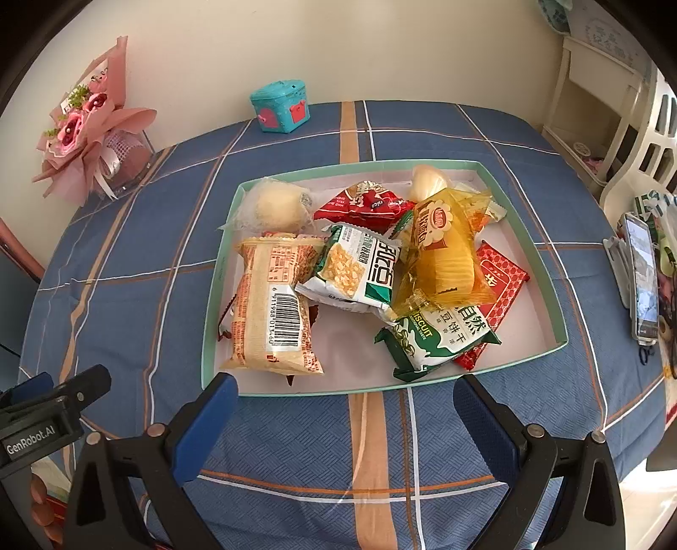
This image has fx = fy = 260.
<question>Estimate, in the real 3D scene, the distance from pixel (334, 175) to pixel (394, 256). (Unit: millimeters)</question>
<answer>149 mm</answer>
<question>Estimate, in the real 3D scene, the distance from pixel (411, 398) to pixel (256, 149). (Unit: millimeters)</question>
<answer>402 mm</answer>
<question>Estimate, in the real 3D scene, the distance from pixel (210, 214) to pixel (463, 343). (Unit: millimeters)</question>
<answer>314 mm</answer>
<question>Give me the depth of pixel (463, 343). (Unit: millimeters)</question>
<answer>157 mm</answer>
<question>Which one is farther, camera-wise: pixel (210, 214) or pixel (256, 149)?</question>
<answer>Pixel (256, 149)</answer>
<question>please estimate depth for pixel (394, 256)
(Unit: millimeters)</question>
<answer>177 mm</answer>
